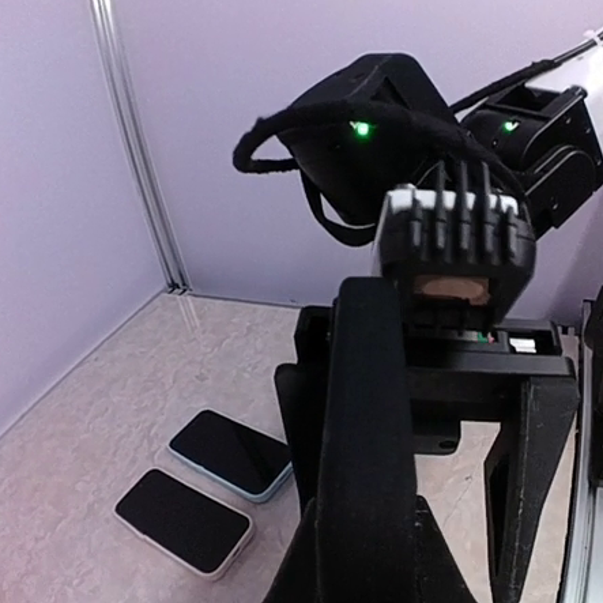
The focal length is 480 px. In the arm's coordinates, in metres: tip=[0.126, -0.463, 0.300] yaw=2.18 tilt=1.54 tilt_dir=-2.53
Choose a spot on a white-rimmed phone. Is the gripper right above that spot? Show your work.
White-rimmed phone: at (196, 528)
Where the gripper would land: (365, 516)
Error right in the image ≈ -0.194 m
Error up in the image ≈ 0.179 m, ignoring height (the point only appears below the landing spot because of the viewpoint)
Image right, in the arm's axes = (cos(yaw), sin(yaw)) = (cos(2.18), sin(2.18)) = (-0.572, 0.820)
Image up, in the arm's axes = (-sin(yaw), cos(yaw)) = (-0.820, -0.572)
Move = error right × image right + error up × image up = -0.194 × (-0.572, 0.820) + 0.179 × (-0.820, -0.572) = (-0.036, -0.261) m
Target = tip + move = (0.126, -0.463) + (-0.036, -0.261) = (0.090, -0.724) m
Distance to move = √((-0.036)² + (-0.261)²) = 0.263 m
Lined up (within 0.02 m)? 0.263 ≥ 0.02, so no
